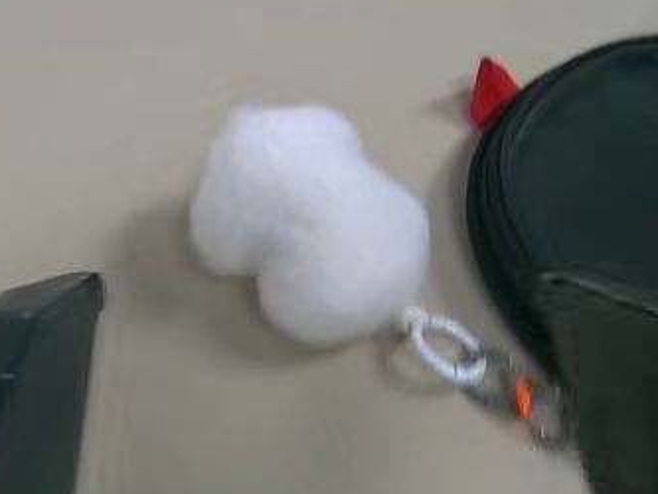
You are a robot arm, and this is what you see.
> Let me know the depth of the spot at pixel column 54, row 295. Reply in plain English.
It's about 8.4 cm away.
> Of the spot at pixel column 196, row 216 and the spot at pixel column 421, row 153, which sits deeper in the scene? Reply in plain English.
The spot at pixel column 421, row 153, I'd say.
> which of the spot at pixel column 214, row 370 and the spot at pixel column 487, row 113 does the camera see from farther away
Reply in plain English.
The spot at pixel column 487, row 113 is the more distant one.
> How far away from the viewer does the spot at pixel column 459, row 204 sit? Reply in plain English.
About 23.4 cm from the camera.
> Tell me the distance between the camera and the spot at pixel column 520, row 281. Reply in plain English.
Somewhere near 21.1 cm.
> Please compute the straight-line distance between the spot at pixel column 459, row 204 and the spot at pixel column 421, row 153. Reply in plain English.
Roughly 2.4 cm in a straight line.
